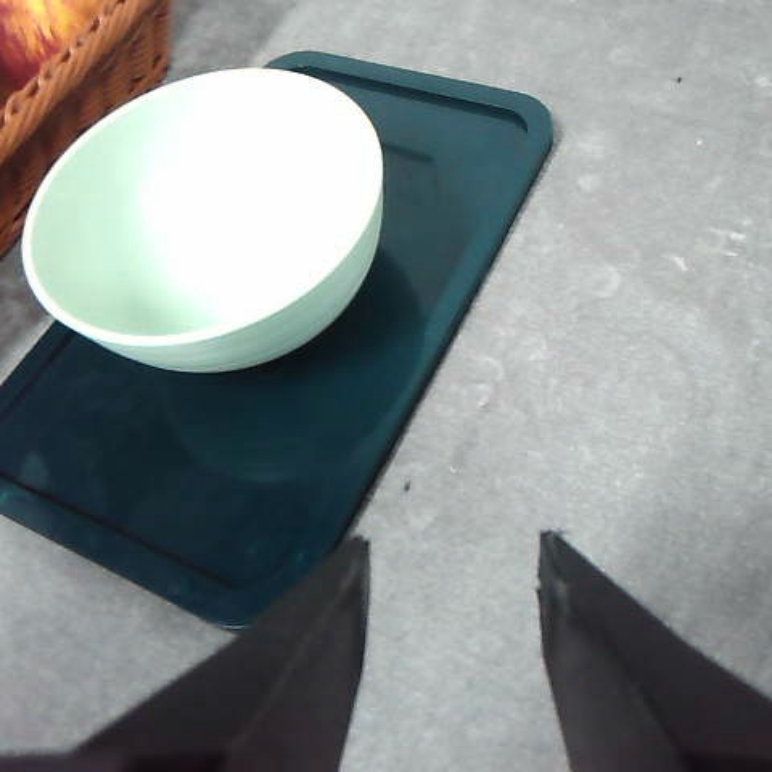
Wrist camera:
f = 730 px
<question>State which way the bowl at (203, 232) must move sideways for it to be horizontally centred in the photo.</question>
<answer>Right.</answer>
<question>Tell me: right or left, which way does the tray at (206, 486) have to move to be centred across the width of the photo?</question>
<answer>Right.</answer>
<question>Would a finger opening of 11 in be too small for the bowl at (203, 232)?</question>
<answer>No.</answer>
<question>To drag the tray at (206, 486) across to the bowl at (203, 232), does it go up or down in the image?</question>
<answer>Up.</answer>
